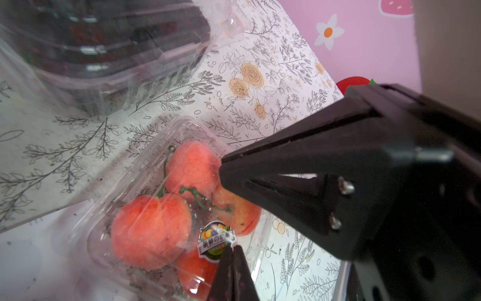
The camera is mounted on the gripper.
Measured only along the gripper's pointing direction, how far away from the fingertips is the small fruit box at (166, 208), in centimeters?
1.0

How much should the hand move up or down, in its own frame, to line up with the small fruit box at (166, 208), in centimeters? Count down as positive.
-2.0

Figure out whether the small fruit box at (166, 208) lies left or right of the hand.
left

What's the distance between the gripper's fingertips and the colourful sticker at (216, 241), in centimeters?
1.2

